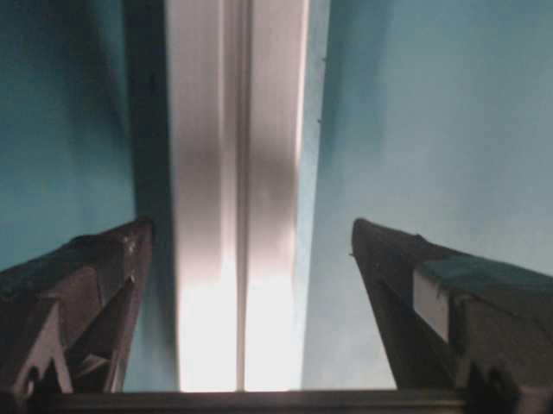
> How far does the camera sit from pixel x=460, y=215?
around 18.3 cm
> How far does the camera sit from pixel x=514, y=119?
around 17.0 cm
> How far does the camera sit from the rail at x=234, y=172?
around 13.6 cm
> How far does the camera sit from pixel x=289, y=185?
around 13.5 cm
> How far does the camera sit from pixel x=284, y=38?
around 12.4 cm
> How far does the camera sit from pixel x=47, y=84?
around 17.7 cm
